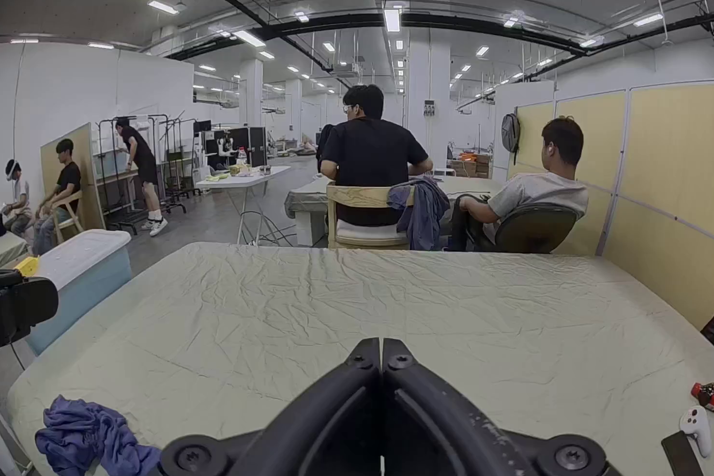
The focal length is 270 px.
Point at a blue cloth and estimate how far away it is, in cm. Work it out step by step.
Position in the image: (420, 221)
Opposite edges: (397, 223), (449, 205)
Size in the image = √((449 − 397)² + (223 − 205)²) = 55 px
Real size ≈ 27.8 cm
Depth = focal length × real size / size in the image = 270 × 27.8 / 55 = 136.5 cm
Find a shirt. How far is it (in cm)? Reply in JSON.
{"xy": [372, 151], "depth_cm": 130.6}
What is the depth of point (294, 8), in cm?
501.5
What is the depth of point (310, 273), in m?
0.902
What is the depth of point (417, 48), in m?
5.594
